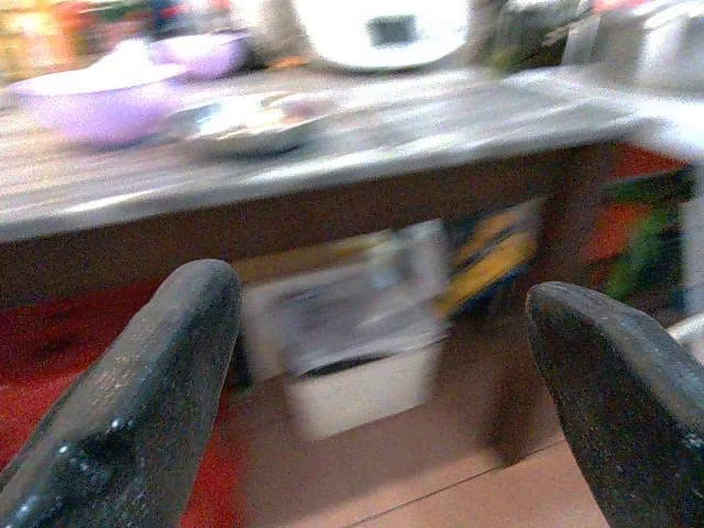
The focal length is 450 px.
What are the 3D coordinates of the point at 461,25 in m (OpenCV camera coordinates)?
(0.201, -0.459, 0.845)

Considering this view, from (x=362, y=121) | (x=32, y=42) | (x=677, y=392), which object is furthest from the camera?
(x=32, y=42)

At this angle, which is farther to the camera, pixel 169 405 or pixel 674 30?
pixel 674 30

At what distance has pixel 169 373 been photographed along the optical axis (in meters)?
0.06

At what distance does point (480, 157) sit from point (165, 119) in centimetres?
32.9

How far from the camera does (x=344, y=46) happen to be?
0.75 meters

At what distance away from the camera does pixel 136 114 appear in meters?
0.45

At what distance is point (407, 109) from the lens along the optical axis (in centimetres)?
57.4

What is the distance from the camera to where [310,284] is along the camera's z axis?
102.8 cm

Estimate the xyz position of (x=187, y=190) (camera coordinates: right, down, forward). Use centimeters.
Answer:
(-14.3, -6.4, 37.8)

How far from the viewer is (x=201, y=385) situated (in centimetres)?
7.7

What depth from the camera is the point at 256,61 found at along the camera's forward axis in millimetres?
867

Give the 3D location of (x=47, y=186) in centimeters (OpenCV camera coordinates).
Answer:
(-27.7, -7.1, 39.6)

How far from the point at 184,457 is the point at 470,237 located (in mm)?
948

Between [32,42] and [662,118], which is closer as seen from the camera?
[662,118]

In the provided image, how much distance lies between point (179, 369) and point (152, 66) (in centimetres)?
86.8

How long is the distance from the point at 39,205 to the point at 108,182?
0.190 feet

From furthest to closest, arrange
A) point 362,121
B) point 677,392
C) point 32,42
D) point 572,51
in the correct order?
1. point 572,51
2. point 32,42
3. point 362,121
4. point 677,392

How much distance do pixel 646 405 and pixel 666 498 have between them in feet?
0.04

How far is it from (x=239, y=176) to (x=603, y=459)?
37.2 cm

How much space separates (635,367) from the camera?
67mm

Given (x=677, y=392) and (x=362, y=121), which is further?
(x=362, y=121)

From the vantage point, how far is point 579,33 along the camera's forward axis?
2.763 ft
